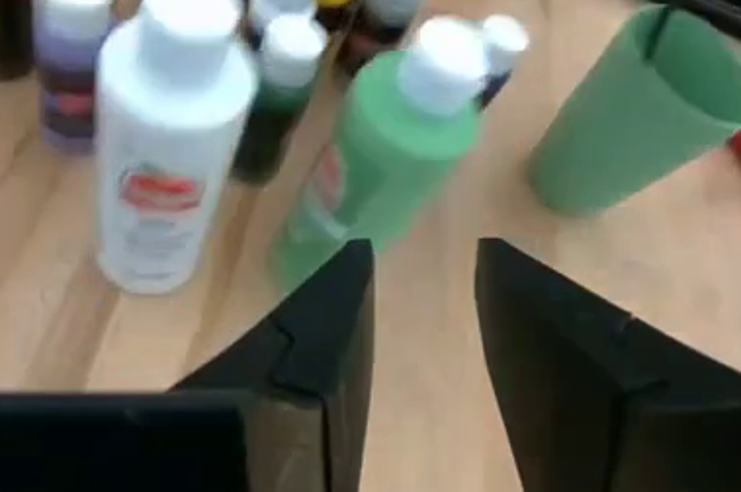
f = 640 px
the green bottle at x=407, y=125 distance from lens ... 0.216 metres
the green cup at x=663, y=100 grip opening ... 0.075 metres
camera range to the green cup at x=663, y=100 ... 0.310 metres
the green cup at x=663, y=100 actual length ... 0.129 metres
3D distance between the green cup at x=663, y=100 and the green bottle at x=407, y=125 ... 0.163 metres
